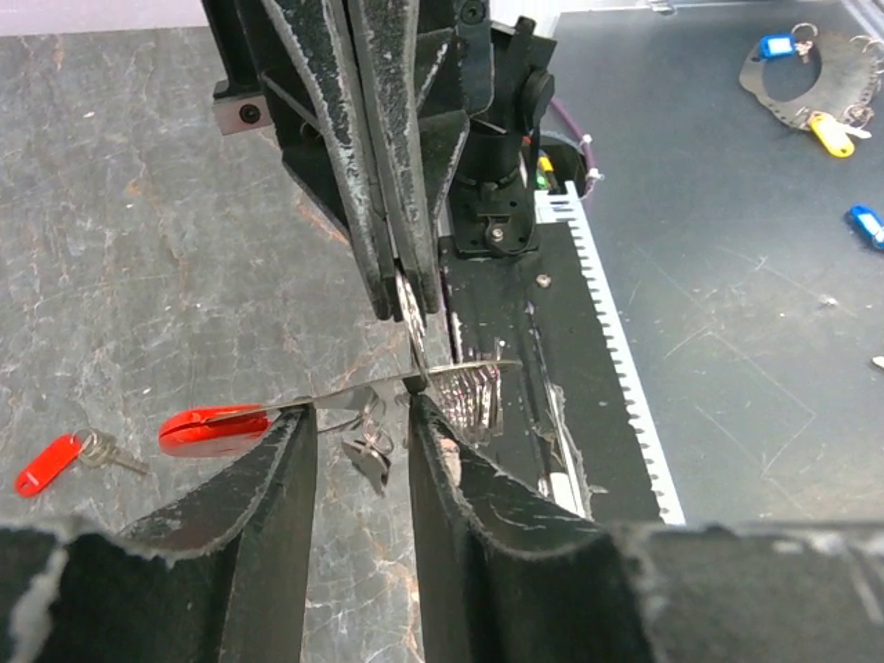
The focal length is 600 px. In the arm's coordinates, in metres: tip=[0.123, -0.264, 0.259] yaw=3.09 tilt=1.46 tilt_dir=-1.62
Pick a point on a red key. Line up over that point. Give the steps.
Red key: at (60, 455)
Going straight down, the gripper lands at: (385, 589)
Error right in the picture ≈ -0.219 m
Error up in the picture ≈ 0.086 m
Picture right, in the arm's axes = (cos(yaw), sin(yaw)) = (cos(3.09), sin(3.09)) = (-0.999, 0.052)
Picture up, in the arm's axes = (-sin(yaw), cos(yaw)) = (-0.052, -0.999)
Move = error right * picture right + error up * picture up = -0.219 * (-0.999, 0.052) + 0.086 * (-0.052, -0.999) = (0.214, -0.097) m
Goal = tip + move = (0.123, -0.264) + (0.214, -0.097) = (0.337, -0.361) m
Distance to move = sqrt(0.214^2 + (-0.097)^2) = 0.235 m
Lined up to begin with (within 0.02 m)? 0.235 >= 0.02, so no
